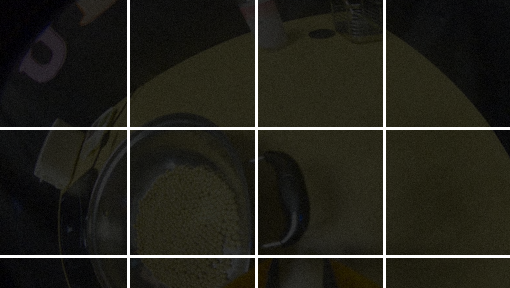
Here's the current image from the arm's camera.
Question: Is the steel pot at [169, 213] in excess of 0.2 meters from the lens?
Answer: yes

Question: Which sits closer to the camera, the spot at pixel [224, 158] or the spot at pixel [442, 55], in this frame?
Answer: the spot at pixel [224, 158]

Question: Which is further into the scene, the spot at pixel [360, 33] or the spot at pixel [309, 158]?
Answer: the spot at pixel [360, 33]

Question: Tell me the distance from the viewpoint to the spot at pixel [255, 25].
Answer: 0.331 meters

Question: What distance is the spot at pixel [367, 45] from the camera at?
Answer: 0.308 meters

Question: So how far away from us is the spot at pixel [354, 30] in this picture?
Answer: 0.289 meters

